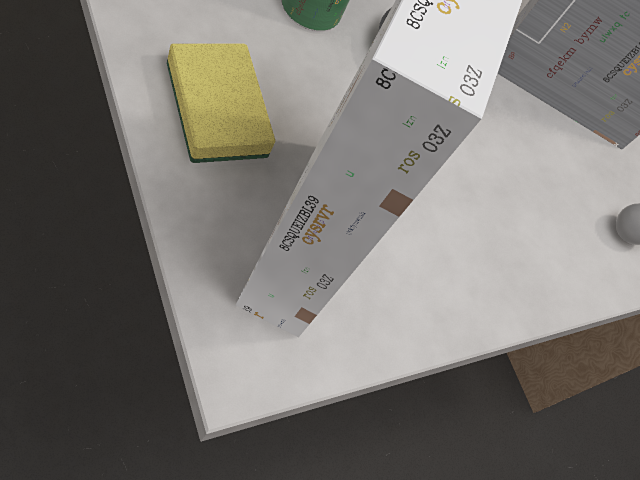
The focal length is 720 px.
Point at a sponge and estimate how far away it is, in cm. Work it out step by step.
Location: (219, 102)
Edge pixels: (178, 110), (260, 91)
Size in pixels = sqrt((260 - 178)^2 + (110 - 91)^2) = 84 px
True size ≈ 7.6 cm
Depth = focal length * true size / size in pixels = 720 * 7.6 / 84 = 65.1 cm
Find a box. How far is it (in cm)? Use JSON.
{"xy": [380, 150], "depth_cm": 37.2}
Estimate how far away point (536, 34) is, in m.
0.746
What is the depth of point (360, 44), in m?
0.757
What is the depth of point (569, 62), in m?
0.754
